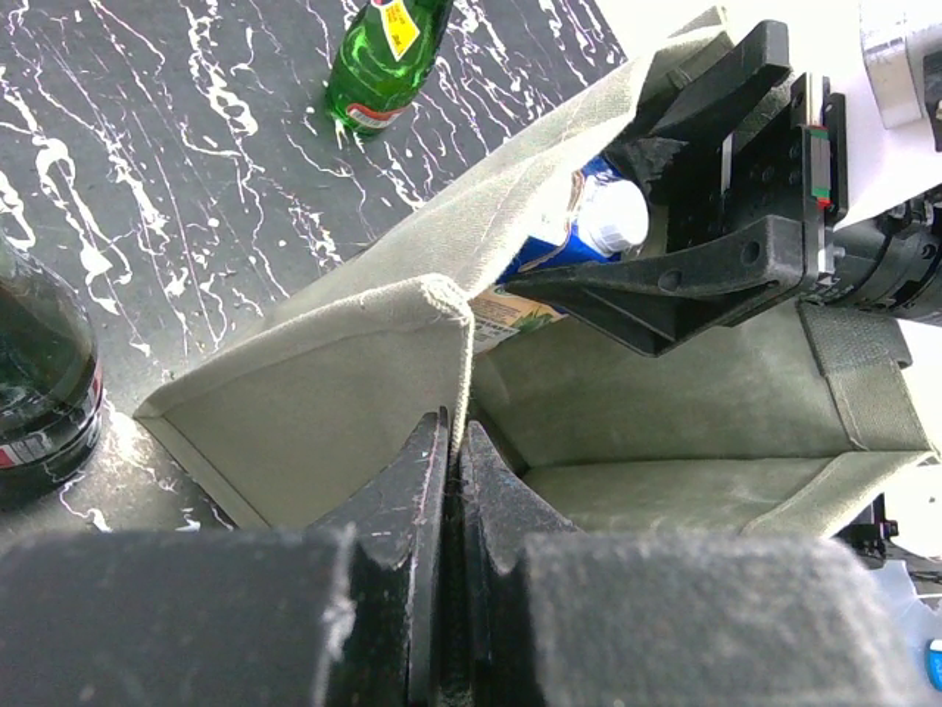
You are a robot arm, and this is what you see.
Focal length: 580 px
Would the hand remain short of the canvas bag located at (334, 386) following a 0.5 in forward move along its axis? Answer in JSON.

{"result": true}

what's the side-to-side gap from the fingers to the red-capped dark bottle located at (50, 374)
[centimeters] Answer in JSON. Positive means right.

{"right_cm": -11.8}

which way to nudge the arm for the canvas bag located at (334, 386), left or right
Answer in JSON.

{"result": "left"}

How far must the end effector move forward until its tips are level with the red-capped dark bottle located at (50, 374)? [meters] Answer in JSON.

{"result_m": 0.021}

